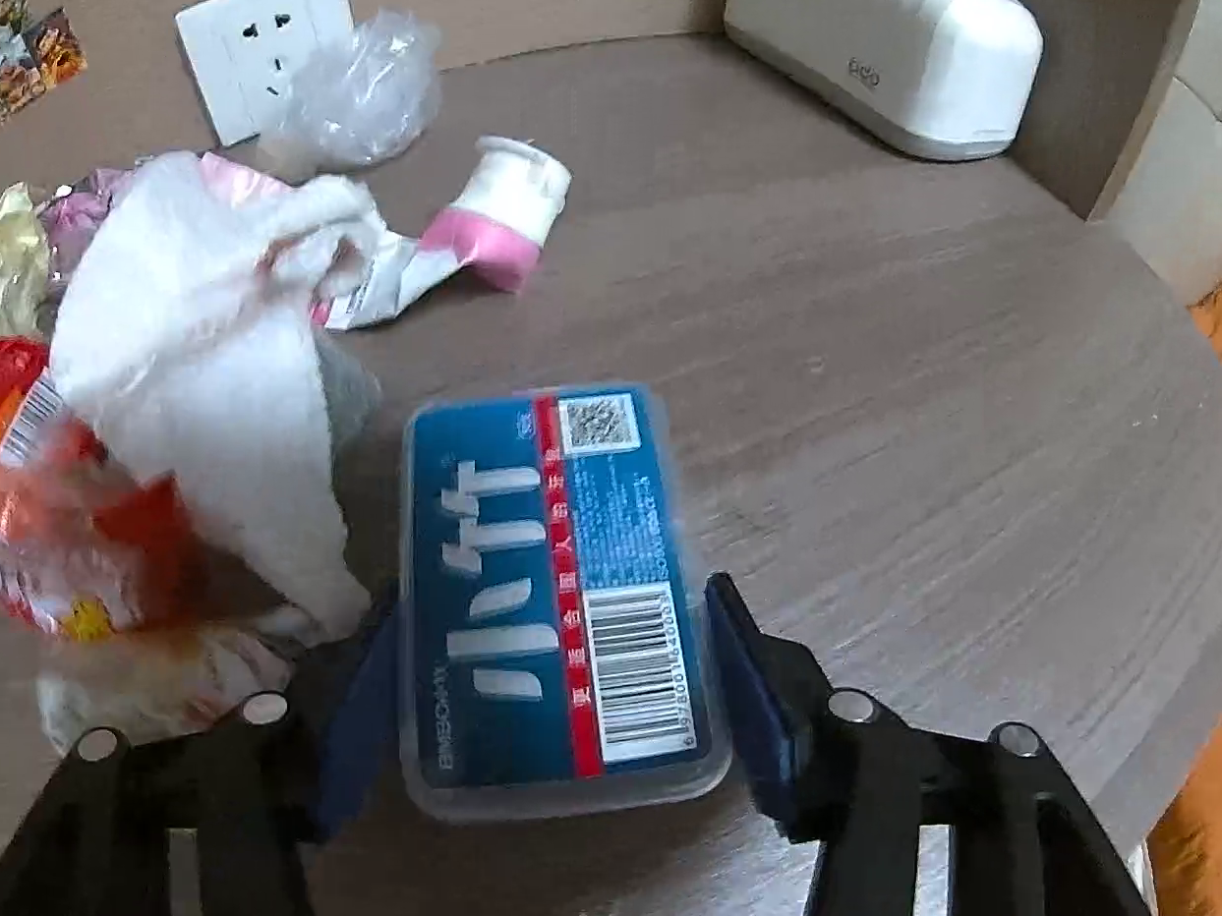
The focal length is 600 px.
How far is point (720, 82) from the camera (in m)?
0.262
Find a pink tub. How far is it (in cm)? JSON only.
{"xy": [506, 208], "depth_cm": 15.3}
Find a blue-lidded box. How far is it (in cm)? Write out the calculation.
Pixel: (551, 587)
Opposite edges: (398, 621), (703, 585)
Size in pixels = sqrt((703 - 398)^2 + (621 - 585)^2) = 307 px
Actual size: about 5.4 cm
Depth = focal length * actual size / size in pixels = 600 * 5.4 / 307 = 10.6 cm
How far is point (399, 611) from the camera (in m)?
0.100
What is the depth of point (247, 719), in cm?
6.9
